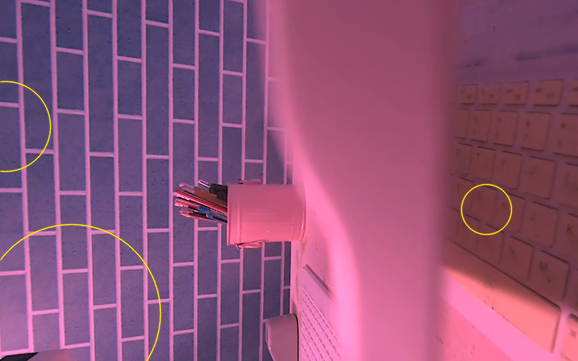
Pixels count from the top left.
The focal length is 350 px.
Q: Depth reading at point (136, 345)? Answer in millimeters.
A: 716
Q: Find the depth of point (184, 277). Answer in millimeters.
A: 720
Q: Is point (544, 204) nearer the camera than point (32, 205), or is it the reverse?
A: point (544, 204)
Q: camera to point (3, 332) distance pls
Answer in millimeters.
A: 680
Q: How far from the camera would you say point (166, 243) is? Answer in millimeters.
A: 710
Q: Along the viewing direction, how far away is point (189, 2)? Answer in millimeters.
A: 681
